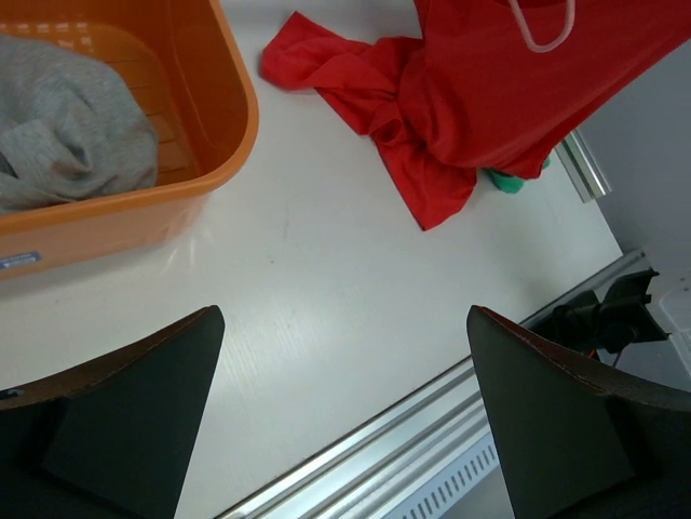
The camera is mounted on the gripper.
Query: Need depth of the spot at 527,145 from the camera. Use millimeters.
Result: 513 mm, roughly.
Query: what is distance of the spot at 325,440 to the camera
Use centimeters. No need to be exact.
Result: It's roughly 44 cm from the lens.
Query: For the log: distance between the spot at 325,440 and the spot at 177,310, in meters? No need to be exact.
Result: Straight line: 0.20 m.
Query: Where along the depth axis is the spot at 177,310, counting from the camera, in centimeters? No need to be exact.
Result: Estimated at 41 cm.
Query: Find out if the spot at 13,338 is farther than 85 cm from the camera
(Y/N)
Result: N.
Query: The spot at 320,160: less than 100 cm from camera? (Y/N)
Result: Y.
